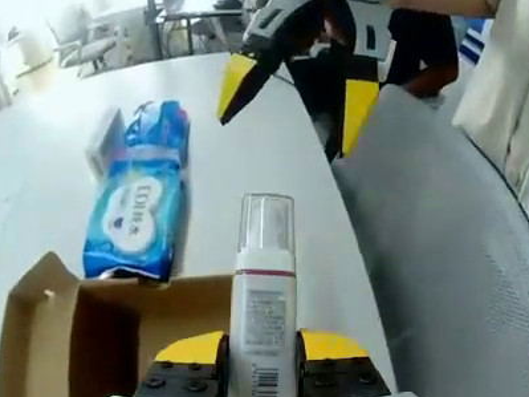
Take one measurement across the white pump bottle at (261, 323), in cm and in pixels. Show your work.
True size ≈ 2.7 cm
Edge pixels: (229, 323), (296, 325)
Apparent size = sqrt((296 - 229)^2 + (325 - 323)^2) = 67 px
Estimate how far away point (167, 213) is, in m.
0.323
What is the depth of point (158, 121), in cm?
38.9
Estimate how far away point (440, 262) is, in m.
0.262
